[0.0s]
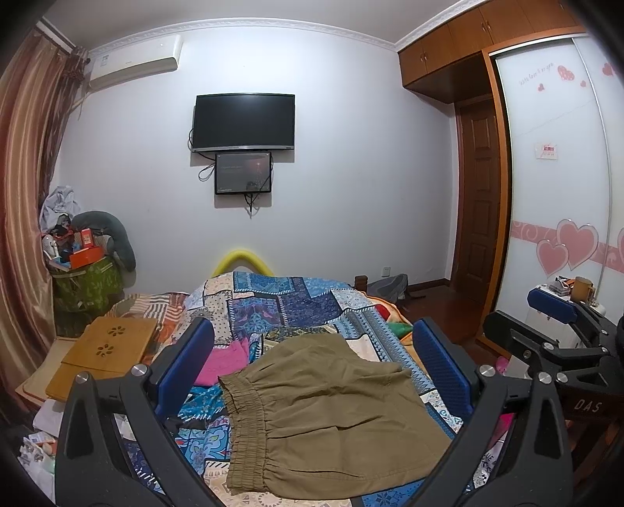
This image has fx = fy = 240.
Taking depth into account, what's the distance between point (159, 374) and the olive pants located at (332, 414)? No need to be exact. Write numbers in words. Thirty-seven centimetres.
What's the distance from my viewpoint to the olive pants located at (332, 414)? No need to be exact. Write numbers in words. Thirty-four centimetres.
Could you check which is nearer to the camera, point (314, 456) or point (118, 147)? Point (314, 456).
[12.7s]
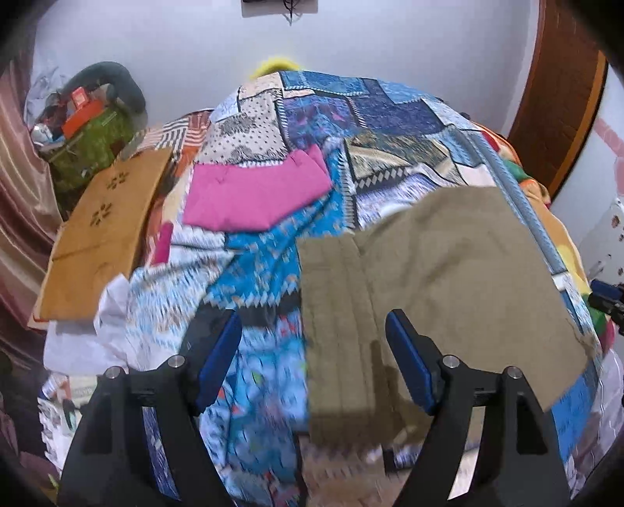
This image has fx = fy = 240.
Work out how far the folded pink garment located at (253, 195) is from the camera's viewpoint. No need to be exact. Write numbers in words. Thirty-eight centimetres.
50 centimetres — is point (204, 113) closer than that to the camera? No.
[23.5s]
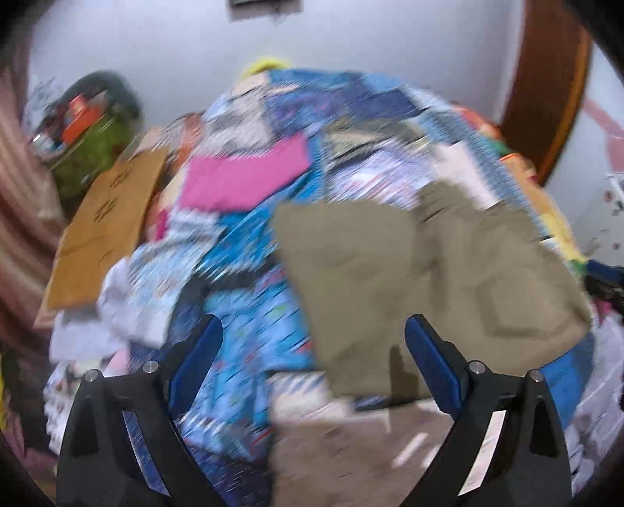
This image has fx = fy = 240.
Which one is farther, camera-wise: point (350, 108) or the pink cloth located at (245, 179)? Point (350, 108).
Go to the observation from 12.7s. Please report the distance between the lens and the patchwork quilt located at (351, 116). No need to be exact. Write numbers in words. Fifty-three centimetres.
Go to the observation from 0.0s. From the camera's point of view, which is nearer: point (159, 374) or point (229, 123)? Point (159, 374).
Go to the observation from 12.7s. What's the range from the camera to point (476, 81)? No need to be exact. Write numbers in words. One hundred twenty-one centimetres.
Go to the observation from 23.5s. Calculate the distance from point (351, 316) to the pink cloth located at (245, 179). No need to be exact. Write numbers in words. Thirty-four centimetres.
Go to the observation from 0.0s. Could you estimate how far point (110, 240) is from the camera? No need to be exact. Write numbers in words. One hundred twenty-one centimetres.
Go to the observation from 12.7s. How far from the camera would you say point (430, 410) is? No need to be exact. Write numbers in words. Six centimetres.
